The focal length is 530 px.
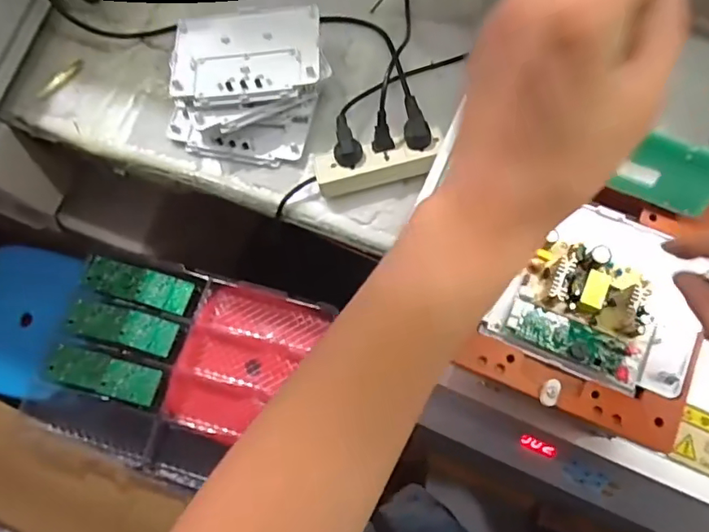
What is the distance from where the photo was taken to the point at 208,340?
3.183ft

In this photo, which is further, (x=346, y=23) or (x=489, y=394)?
(x=346, y=23)

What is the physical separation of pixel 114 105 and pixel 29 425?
1.920 ft

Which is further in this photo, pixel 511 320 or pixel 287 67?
pixel 287 67

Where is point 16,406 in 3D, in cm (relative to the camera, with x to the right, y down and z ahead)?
(-57.8, 24.0, 94.9)

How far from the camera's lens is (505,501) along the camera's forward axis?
1.263 m

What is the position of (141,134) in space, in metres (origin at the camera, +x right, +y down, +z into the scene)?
(-0.288, -0.179, 0.739)

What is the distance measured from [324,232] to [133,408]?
0.506 metres

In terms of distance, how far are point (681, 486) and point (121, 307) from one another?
0.883 m

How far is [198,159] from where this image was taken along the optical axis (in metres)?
0.730

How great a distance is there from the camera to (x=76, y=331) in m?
0.980

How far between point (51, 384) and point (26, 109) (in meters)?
0.471

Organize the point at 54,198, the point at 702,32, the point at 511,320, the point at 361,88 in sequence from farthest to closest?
the point at 54,198 > the point at 361,88 > the point at 702,32 > the point at 511,320

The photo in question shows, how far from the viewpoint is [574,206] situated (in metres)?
0.220

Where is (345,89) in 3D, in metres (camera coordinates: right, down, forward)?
(-0.011, -0.242, 0.732)

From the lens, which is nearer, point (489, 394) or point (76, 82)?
point (489, 394)

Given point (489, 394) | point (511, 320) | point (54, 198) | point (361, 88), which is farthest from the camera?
point (54, 198)

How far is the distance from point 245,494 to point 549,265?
0.287 m

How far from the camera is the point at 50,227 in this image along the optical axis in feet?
3.437

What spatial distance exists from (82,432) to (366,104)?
2.422ft

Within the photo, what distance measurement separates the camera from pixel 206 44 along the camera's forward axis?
69.0cm

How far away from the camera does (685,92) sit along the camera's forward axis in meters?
0.524

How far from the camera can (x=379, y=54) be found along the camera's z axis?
73.5cm
